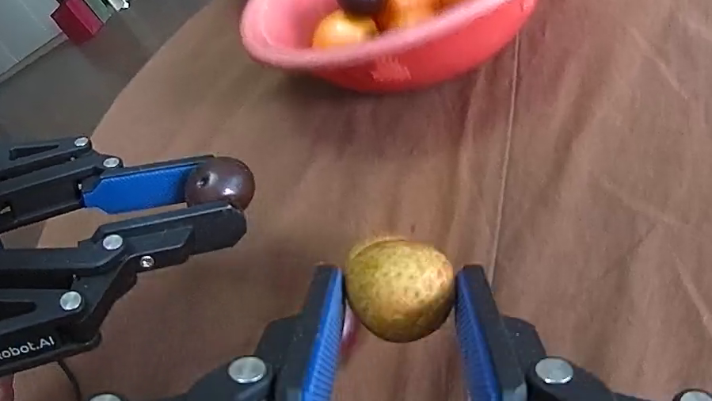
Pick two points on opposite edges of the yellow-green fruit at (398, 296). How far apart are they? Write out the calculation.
Real size ≈ 2.6 cm
Endpoints: (398, 238), (398, 341)
Size in the image = 341 − 238 = 103 px
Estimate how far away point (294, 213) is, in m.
0.234
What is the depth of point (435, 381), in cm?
15.6
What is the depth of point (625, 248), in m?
0.159
